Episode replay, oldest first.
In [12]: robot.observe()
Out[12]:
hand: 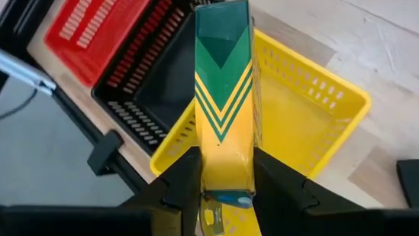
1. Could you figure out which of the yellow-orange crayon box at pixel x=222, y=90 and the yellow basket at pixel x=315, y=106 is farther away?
The yellow basket.
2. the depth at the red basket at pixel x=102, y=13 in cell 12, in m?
0.326 m.
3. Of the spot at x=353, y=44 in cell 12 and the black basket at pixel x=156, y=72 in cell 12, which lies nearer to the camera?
The spot at x=353, y=44 in cell 12.
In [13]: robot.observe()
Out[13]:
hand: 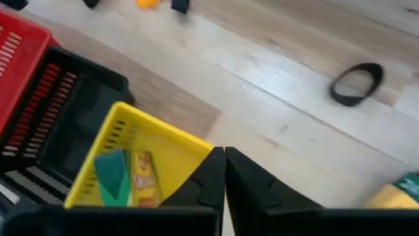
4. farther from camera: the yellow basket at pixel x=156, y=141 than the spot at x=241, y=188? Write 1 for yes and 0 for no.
1
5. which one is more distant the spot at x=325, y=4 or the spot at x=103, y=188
The spot at x=325, y=4.
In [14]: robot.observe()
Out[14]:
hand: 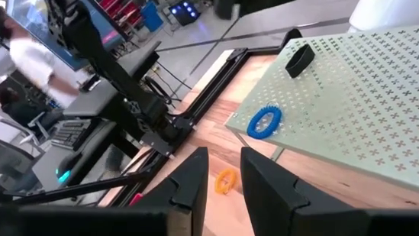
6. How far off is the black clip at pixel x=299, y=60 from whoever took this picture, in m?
0.390 m.
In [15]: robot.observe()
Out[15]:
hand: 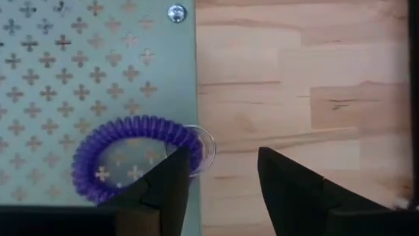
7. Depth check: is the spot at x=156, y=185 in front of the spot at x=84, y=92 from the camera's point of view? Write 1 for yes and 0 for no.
1
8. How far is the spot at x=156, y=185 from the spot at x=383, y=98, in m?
0.280 m.
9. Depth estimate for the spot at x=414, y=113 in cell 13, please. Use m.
0.250 m.
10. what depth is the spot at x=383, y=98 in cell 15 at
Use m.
0.264 m.
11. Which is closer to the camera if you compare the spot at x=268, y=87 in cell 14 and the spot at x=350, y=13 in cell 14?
The spot at x=268, y=87 in cell 14.
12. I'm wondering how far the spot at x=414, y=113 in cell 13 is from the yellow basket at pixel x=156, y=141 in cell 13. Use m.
0.265 m.
